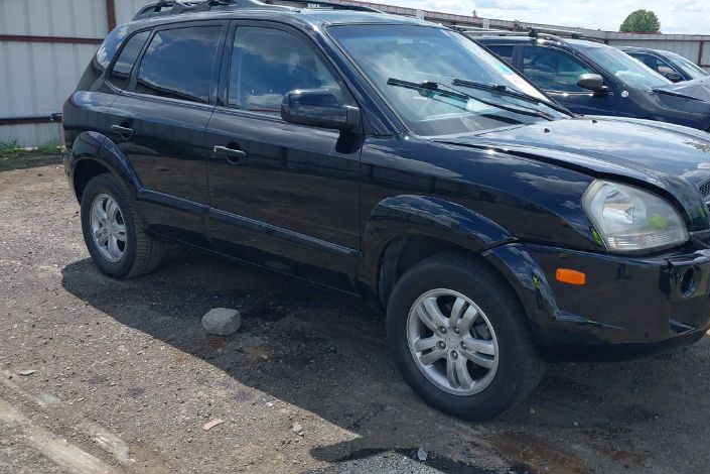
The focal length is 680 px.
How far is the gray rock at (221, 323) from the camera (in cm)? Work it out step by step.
Opposite edges: (200, 321), (241, 321)
Actual size ≈ 24.9 cm
Size in the image = 241 − 200 = 41 px
Depth = focal length × actual size / size in the image = 680 × 24.9 / 41 = 413.0 cm
